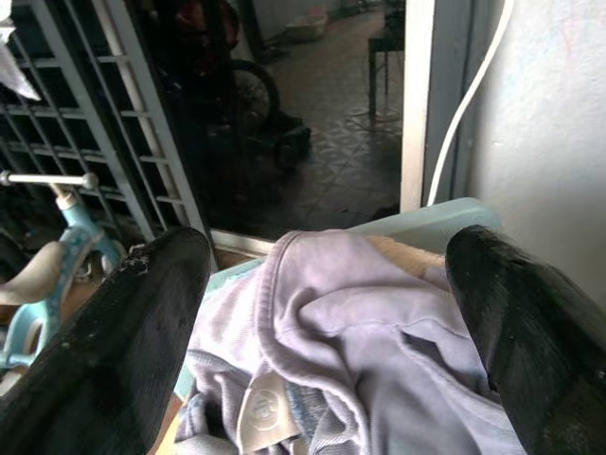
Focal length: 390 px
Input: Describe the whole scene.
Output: Crumpled clothes sit in a pale plastic container between two dark gripper fingers. Behind them is a dark-framed door with a tiled floor visible beyond it, and a metal grille to the left. A small light blue bike stands at the left, and a white cable runs along the wall on the right.
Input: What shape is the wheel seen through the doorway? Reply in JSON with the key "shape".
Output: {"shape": "round"}
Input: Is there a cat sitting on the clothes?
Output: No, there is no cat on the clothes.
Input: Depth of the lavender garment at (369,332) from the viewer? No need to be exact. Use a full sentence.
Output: In this image, the depth of the lavender garment at (369,332) is roughly 197 mm.
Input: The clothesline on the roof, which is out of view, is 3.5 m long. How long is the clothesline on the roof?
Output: The clothesline on the roof is 3.5 m long.
